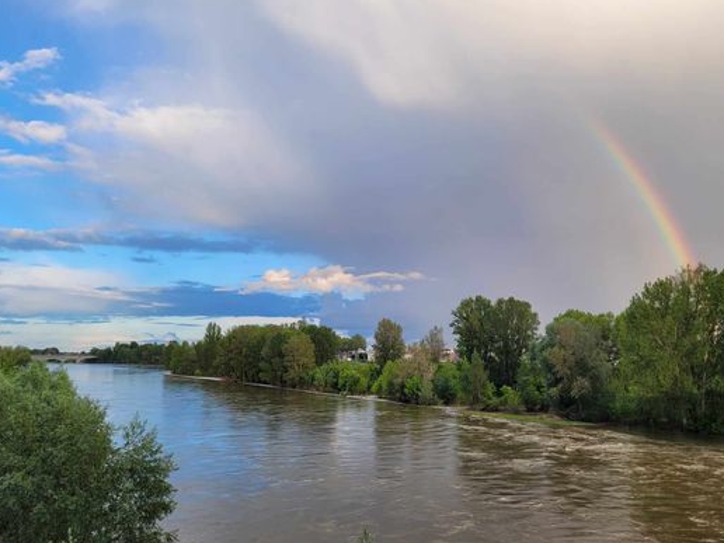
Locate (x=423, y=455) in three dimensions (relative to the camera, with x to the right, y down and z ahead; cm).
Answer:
(499, 1498, 5194)

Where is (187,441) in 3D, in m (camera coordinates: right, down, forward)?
(-15.96, 15.54, 58.85)

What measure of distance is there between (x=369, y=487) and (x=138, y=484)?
22.4m

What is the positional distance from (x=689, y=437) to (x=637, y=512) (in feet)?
116

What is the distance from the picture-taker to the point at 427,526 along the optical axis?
3055 centimetres

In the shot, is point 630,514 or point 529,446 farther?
point 529,446

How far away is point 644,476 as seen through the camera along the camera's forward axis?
1636 inches

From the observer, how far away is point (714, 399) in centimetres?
6555

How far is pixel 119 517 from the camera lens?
733 inches

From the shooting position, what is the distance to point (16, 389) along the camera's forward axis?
826 inches

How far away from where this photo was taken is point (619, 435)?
63081 millimetres

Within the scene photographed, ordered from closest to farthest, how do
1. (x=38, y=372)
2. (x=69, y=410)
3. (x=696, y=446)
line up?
1. (x=69, y=410)
2. (x=38, y=372)
3. (x=696, y=446)

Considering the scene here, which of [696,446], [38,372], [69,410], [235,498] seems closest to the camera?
[69,410]

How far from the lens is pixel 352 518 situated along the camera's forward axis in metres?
31.9

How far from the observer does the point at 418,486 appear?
4010 cm

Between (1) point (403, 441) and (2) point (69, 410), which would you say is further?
(1) point (403, 441)

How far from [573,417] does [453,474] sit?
41491mm

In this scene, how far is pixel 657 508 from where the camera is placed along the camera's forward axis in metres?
33.2

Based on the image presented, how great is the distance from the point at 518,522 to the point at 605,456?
2214 cm

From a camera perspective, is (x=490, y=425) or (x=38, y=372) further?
(x=490, y=425)

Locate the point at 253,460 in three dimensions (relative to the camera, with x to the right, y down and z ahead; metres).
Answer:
(-8.19, 14.29, 48.39)

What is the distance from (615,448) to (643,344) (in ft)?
63.9

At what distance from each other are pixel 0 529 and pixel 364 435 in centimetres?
4871
